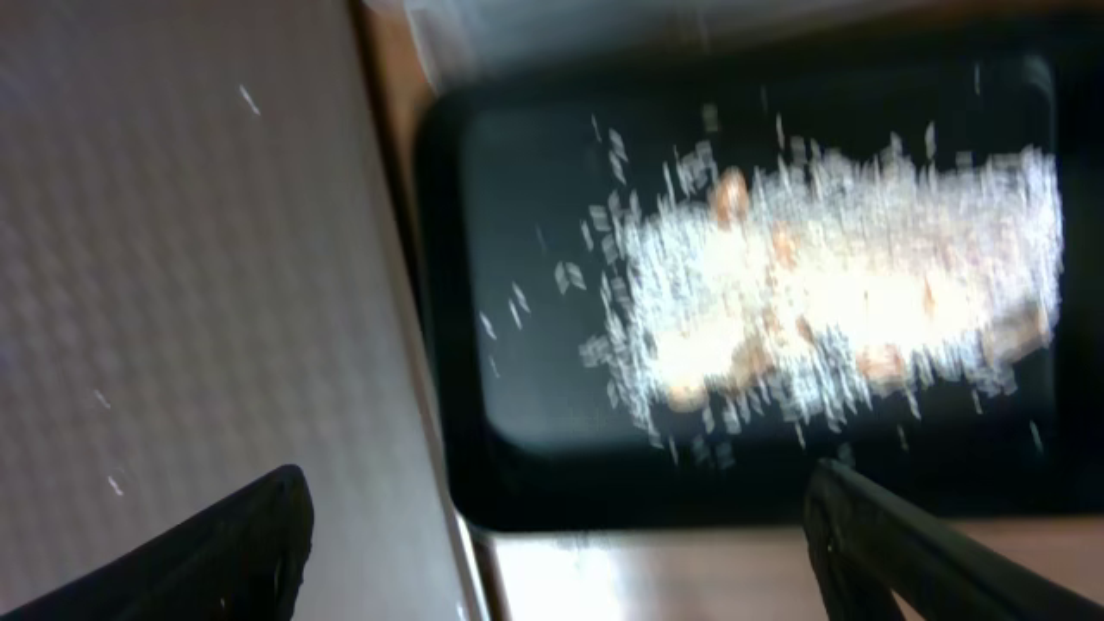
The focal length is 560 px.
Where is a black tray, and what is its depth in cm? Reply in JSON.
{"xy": [558, 466], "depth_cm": 26.4}
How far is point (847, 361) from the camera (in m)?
0.244
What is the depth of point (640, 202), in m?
0.244
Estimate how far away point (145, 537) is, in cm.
28.9
